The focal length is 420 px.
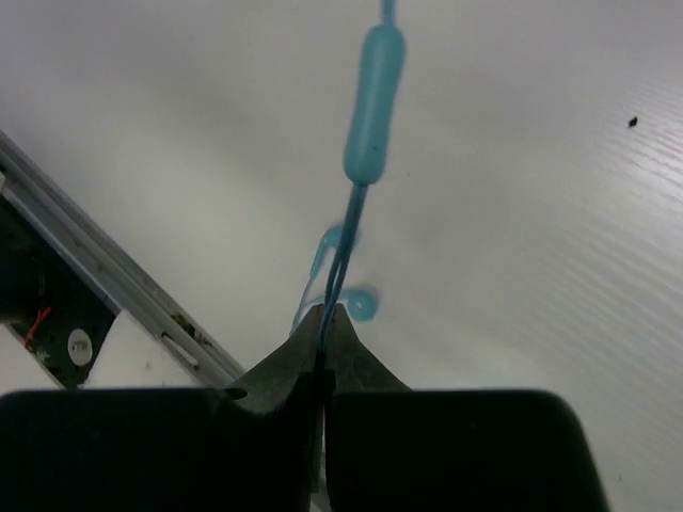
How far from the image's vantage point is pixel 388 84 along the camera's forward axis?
231 millimetres

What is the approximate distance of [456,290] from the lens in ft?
0.709

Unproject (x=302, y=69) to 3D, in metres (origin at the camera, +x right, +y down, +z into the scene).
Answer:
(-0.025, -0.115, 0.255)

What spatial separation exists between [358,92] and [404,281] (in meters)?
0.110

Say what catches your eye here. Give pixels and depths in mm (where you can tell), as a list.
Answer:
- thin blue cable (340, 255)
- oblong inline pod (374, 96): 235 mm

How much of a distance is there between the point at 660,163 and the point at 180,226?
0.917 feet

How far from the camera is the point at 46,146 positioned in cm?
37.0

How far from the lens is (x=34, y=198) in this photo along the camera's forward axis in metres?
0.378

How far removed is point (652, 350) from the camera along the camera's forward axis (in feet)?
0.589

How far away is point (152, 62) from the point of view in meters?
0.312

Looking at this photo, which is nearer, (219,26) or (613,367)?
(613,367)

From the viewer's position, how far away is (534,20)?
199 millimetres

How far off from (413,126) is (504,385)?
0.462 ft

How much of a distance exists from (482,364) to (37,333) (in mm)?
371

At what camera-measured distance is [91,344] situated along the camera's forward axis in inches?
13.27

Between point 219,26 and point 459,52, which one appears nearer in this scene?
point 459,52

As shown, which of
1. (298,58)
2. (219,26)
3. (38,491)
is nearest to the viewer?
(38,491)

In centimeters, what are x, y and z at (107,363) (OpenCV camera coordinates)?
(-18.7, 8.3, 33.1)
